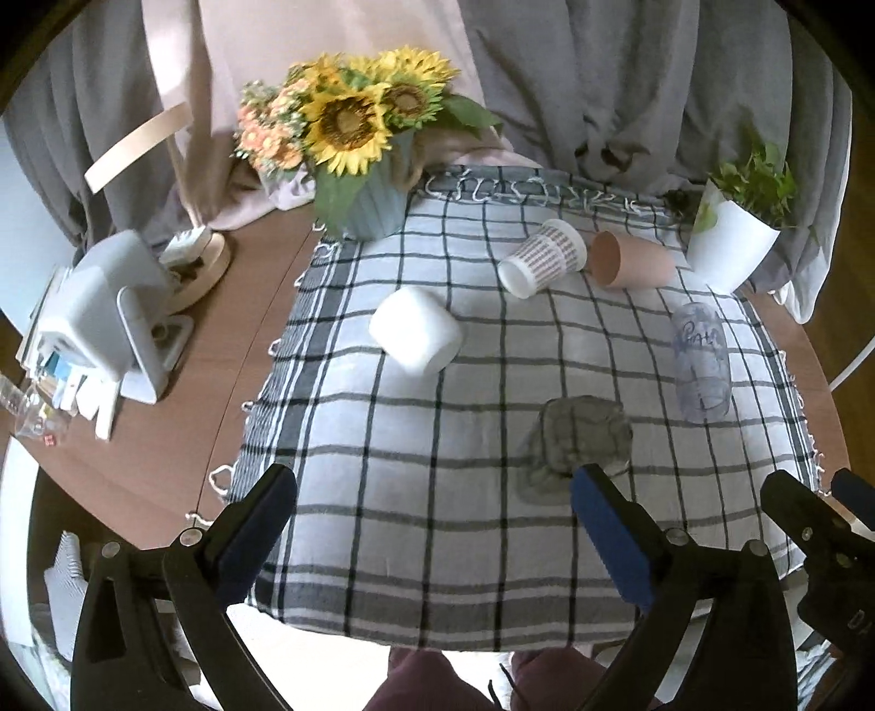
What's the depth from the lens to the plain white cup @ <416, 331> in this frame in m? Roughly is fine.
0.28 m
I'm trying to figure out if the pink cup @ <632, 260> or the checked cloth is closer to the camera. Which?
the checked cloth
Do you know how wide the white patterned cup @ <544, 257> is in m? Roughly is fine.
0.06 m
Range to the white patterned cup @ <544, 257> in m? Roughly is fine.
0.34 m
